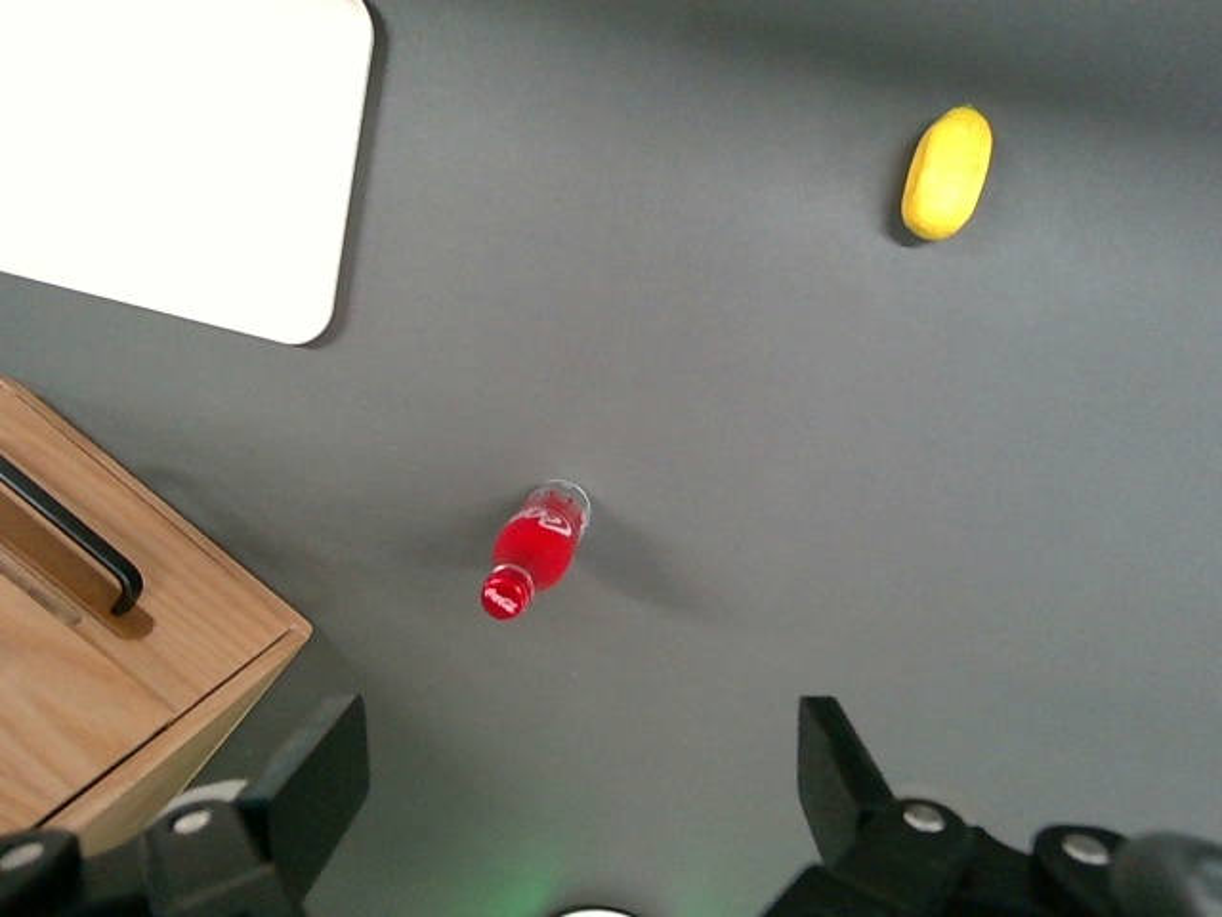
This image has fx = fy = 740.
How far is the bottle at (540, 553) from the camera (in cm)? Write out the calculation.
Actual size ≈ 5.0 cm
Edges: (500, 533), (566, 567)
Apparent size = √((566 − 500)² + (567 − 533)²) = 74 px
Depth = focal length × actual size ÷ apparent size = 740 × 5.0 ÷ 74 = 50.0 cm
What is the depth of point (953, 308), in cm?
55.6
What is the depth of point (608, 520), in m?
0.612
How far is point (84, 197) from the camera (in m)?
0.582
